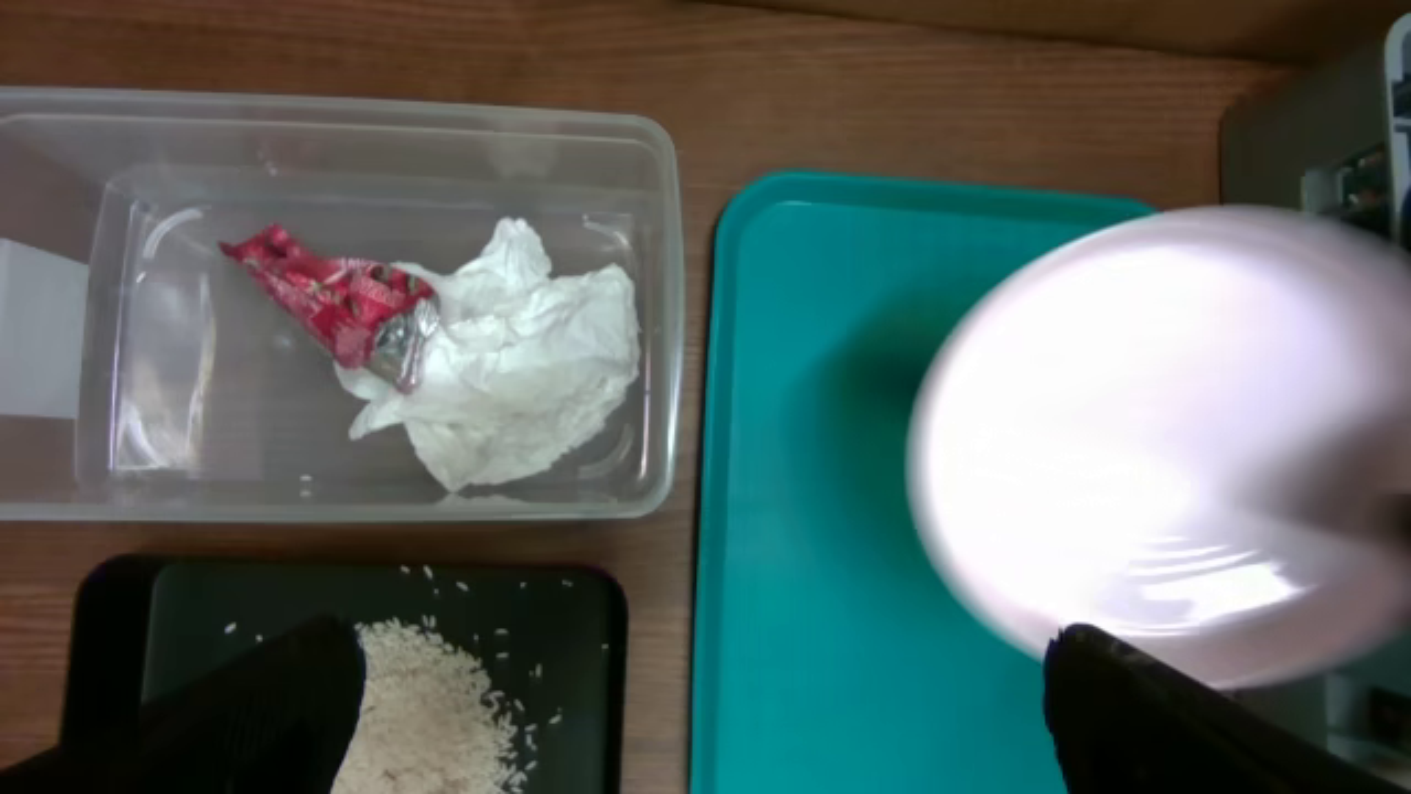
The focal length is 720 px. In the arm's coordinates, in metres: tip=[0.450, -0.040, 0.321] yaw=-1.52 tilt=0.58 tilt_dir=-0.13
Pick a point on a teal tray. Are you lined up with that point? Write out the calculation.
Teal tray: at (860, 693)
Going straight down, the gripper lands at: (639, 520)
Gap right in the picture: about 0.130 m
Gap up in the picture: about -0.099 m
Picture right, in the arm's axes = (cos(yaw), sin(yaw)) = (cos(-1.52), sin(-1.52)) = (0.051, -0.999)
Picture up, in the arm's axes = (-sin(yaw), cos(yaw)) = (0.999, 0.051)
Move = gap right * picture right + gap up * picture up = 0.130 * (0.051, -0.999) + (-0.099) * (0.999, 0.051) = (-0.092, -0.135) m
New position = tip + move = (0.450, -0.040) + (-0.092, -0.135) = (0.358, -0.175) m
Length of the move = sqrt((-0.092)^2 + (-0.135)^2) = 0.163 m
Lined up (within 0.02 m)? 0.163 >= 0.02, so no
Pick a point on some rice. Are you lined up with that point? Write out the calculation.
Rice: at (433, 739)
Going straight down, the gripper lands at: (639, 520)
Gap right in the picture: about -0.109 m
Gap up in the picture: about -0.119 m
Picture right, in the arm's axes = (cos(yaw), sin(yaw)) = (cos(-1.52), sin(-1.52)) = (0.051, -0.999)
Picture up, in the arm's axes = (-sin(yaw), cos(yaw)) = (0.999, 0.051)
Move = gap right * picture right + gap up * picture up = -0.109 * (0.051, -0.999) + (-0.119) * (0.999, 0.051) = (-0.124, 0.103) m
New position = tip + move = (0.450, -0.040) + (-0.124, 0.103) = (0.326, 0.063) m
Length of the move = sqrt((-0.124)^2 + 0.103^2) = 0.161 m
Lined up (within 0.02 m)? 0.161 >= 0.02, so no
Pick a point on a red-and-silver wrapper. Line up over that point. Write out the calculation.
Red-and-silver wrapper: at (360, 305)
Going straight down, the gripper lands at: (639, 520)
Gap right in the picture: about -0.144 m
Gap up in the picture: about 0.108 m
Picture right, in the arm's axes = (cos(yaw), sin(yaw)) = (cos(-1.52), sin(-1.52)) = (0.051, -0.999)
Picture up, in the arm's axes = (-sin(yaw), cos(yaw)) = (0.999, 0.051)
Move = gap right * picture right + gap up * picture up = -0.144 * (0.051, -0.999) + 0.108 * (0.999, 0.051) = (0.101, 0.149) m
New position = tip + move = (0.450, -0.040) + (0.101, 0.149) = (0.551, 0.109) m
Length of the move = sqrt(0.101^2 + 0.149^2) = 0.180 m
Already lined up (within 0.02 m)? 0.180 >= 0.02, so no
